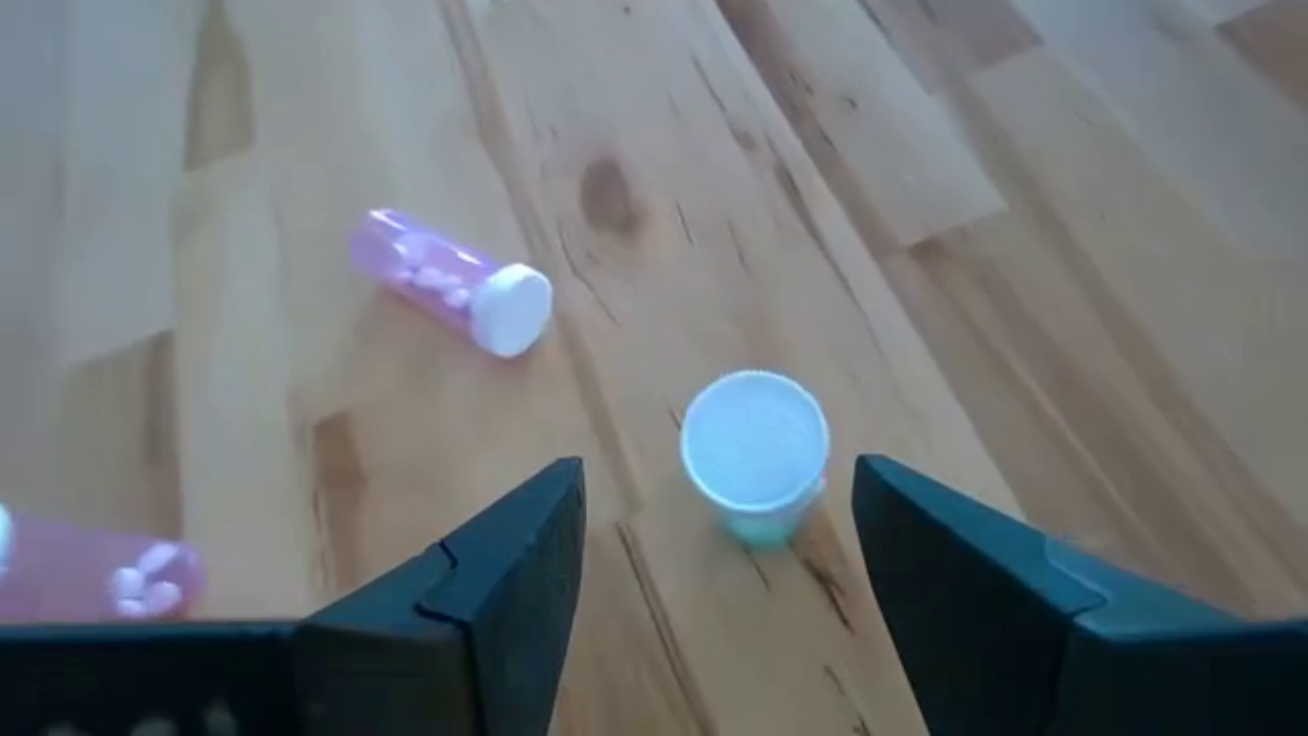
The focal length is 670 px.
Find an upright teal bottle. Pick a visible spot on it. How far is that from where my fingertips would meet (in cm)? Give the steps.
Where the fingertips would meet: pixel (731, 481), depth ≈ 10.9 cm
Upright teal bottle: pixel (755, 461), depth ≈ 11.7 cm
Ahead = object depth − fingertip depth = 11.7 − 10.9 = 0.8 cm
Right of the fingertips ≈ 0.5 cm
Down from the fingertips ≈ -0.2 cm
Distance = √(ahead² + right² + down²) = √(0.8² + 0.5² + (-0.2)²) = 1.0 cm
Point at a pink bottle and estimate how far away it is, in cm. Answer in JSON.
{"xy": [452, 283], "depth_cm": 19.4}
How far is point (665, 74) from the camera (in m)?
0.23
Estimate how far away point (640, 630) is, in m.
0.17
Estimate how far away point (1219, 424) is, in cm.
16.4
